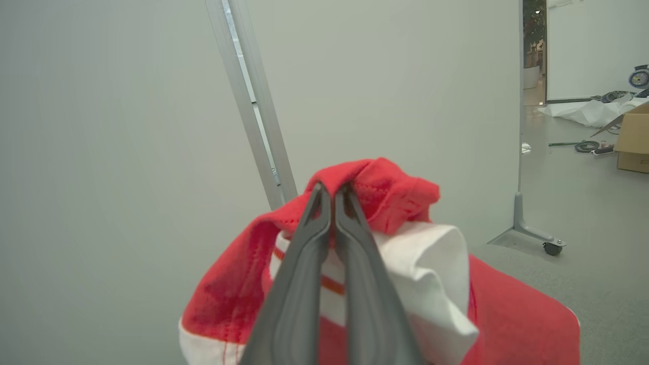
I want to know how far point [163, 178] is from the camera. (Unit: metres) Looks like 0.529 m.
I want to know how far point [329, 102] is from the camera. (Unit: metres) Looks like 0.664 m.
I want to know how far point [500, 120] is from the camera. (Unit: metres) Looks like 1.011 m.
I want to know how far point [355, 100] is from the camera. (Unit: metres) Looks like 0.697 m.
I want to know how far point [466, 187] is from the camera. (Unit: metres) Looks like 0.981 m.
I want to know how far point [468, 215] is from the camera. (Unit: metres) Looks like 1.020 m.
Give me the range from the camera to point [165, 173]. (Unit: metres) 0.530 m from the camera.
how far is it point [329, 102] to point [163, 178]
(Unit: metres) That's roughly 0.437 m.
